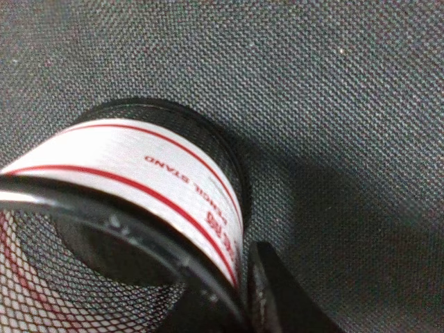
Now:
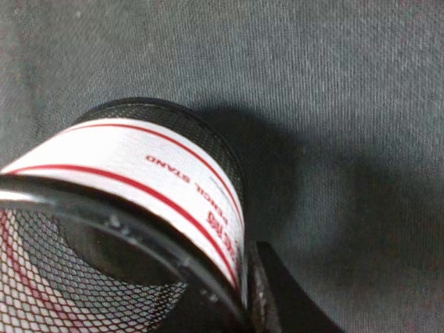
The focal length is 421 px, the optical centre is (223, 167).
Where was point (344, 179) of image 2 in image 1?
[323, 254]
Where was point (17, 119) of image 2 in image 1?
out of view
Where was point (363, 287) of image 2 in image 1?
out of view
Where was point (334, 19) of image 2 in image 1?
[311, 80]
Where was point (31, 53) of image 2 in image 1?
out of view
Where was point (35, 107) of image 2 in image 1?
out of view
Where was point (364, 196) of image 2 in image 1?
[345, 273]
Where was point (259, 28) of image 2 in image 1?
[227, 87]
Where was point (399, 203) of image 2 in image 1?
[384, 281]
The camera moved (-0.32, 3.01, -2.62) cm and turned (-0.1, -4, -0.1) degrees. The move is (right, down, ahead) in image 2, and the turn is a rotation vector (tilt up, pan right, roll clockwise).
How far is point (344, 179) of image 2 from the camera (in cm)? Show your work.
In image 1: (323, 254)
Lens distortion: small
Without the rotation = (323, 254) rotated by (0.1, 4, 0.1) degrees = (354, 255)
Shift in y = 255 - 179 = 76 px
Pixels from centre = 255 - 167 = 88 px
Depth = (focal length * move down - pixels from centre * move ahead) / shift = (421 * 3.01 - 88 * (-2.62)) / 76 = (1267.21 - (-230.56)) / 76 = 1497.77 / 76 = 19.7 cm
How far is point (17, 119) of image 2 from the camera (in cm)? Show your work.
In image 1: out of view, so can't triangulate
Estimated depth ~ 22.4 cm
